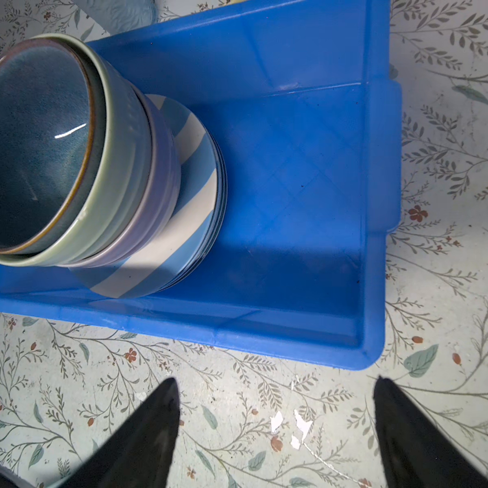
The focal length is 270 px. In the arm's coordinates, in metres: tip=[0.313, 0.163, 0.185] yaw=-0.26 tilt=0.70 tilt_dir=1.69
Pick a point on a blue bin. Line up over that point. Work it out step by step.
Blue bin: at (324, 168)
Going straight down, the gripper lands at: (312, 349)
Error right in the image: about 0.001 m
Error up in the image: about 0.145 m
Image right, in the arm's axes = (cos(yaw), sin(yaw)) = (cos(-0.26), sin(-0.26)) = (0.966, -0.257)
Image up, in the arm's axes = (-sin(yaw), cos(yaw)) = (0.257, 0.966)
Move = error right * image right + error up * image up = 0.001 * (0.966, -0.257) + 0.145 * (0.257, 0.966) = (0.038, 0.140) m
Target = tip + move = (0.313, 0.163) + (0.038, 0.140) = (0.351, 0.303) m
Distance to move = sqrt(0.038^2 + 0.140^2) = 0.145 m
Lined up already (within 0.02 m)? 0.145 >= 0.02, so no
